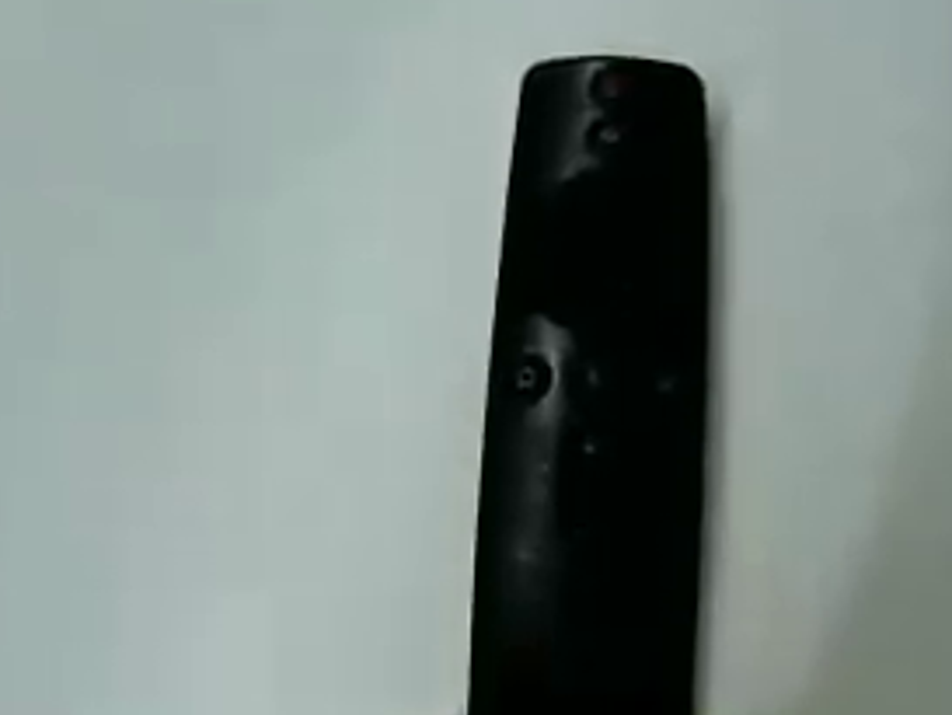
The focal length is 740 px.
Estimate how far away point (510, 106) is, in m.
0.156
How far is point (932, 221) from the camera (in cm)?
14.5
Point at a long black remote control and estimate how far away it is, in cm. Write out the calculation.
Pixel: (594, 458)
Opposite edges: (483, 458), (702, 469)
Apparent size = sqrt((702 - 483)^2 + (469 - 458)^2) = 219 px
Physical size: about 3.6 cm
Depth = focal length * physical size / apparent size = 740 * 3.6 / 219 = 12.2 cm
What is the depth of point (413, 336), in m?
0.144
